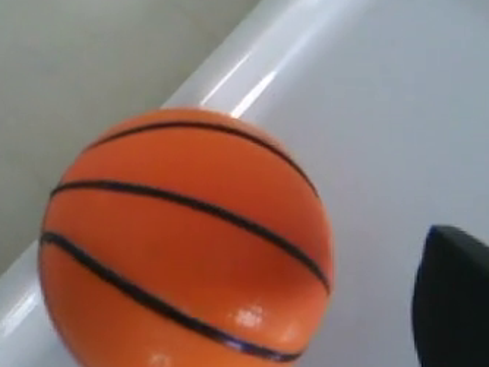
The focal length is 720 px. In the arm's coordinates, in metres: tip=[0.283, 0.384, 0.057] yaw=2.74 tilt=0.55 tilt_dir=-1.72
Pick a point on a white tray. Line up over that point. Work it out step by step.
White tray: pixel (461, 91)
Going straight down, the gripper lands at: (164, 278)
Offset right in the picture ≈ 0.068 m
Offset up in the picture ≈ 0.044 m
Picture right, in the arm's axes = (cos(yaw), sin(yaw)) = (cos(2.74), sin(2.74)) = (-0.920, 0.391)
Picture up, in the arm's axes = (-sin(yaw), cos(yaw)) = (-0.391, -0.920)
Move = offset right * picture right + offset up * picture up = 0.068 * (-0.920, 0.391) + 0.044 * (-0.391, -0.920) = (-0.080, -0.014) m
Goal = tip + move = (0.283, 0.384) + (-0.080, -0.014) = (0.203, 0.370) m
Length of the move = sqrt((-0.080)^2 + (-0.014)^2) = 0.081 m
Lined up before the move (within 0.02 m)? 0.081 >= 0.02, so no
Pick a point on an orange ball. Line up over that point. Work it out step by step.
Orange ball: pixel (186, 258)
Going straight down, the gripper lands at: (164, 278)
Offset right in the picture ≈ 0.004 m
Offset up in the picture ≈ 0.003 m
Picture right, in the arm's axes = (cos(yaw), sin(yaw)) = (cos(2.74), sin(2.74)) = (-0.920, 0.391)
Picture up, in the arm's axes = (-sin(yaw), cos(yaw)) = (-0.391, -0.920)
Move = offset right * picture right + offset up * picture up = 0.004 * (-0.920, 0.391) + 0.003 * (-0.391, -0.920) = (-0.005, -0.001) m
Goal = tip + move = (0.283, 0.384) + (-0.005, -0.001) = (0.278, 0.383) m
Length of the move = sqrt((-0.005)^2 + (-0.001)^2) = 0.005 m
Lined up before the move (within 0.02 m)? 0.005 < 0.02, so yes
